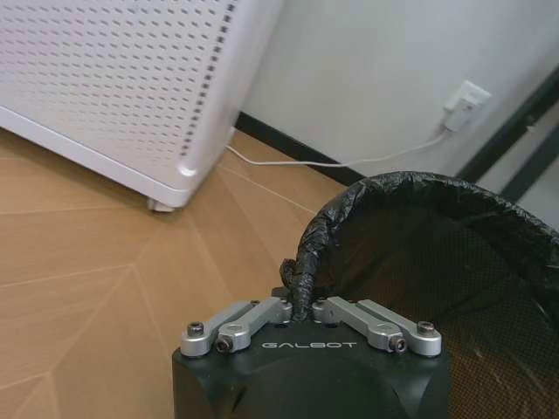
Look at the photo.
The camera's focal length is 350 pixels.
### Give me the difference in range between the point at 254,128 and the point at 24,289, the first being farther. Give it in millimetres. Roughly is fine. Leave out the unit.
596

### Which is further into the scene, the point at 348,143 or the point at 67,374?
point at 348,143

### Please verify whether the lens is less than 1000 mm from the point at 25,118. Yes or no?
yes

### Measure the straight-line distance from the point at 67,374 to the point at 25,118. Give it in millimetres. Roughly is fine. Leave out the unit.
426

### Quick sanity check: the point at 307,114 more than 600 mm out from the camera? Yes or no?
yes

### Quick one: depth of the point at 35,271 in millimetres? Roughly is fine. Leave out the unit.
499

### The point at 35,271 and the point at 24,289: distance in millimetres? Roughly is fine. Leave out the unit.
32

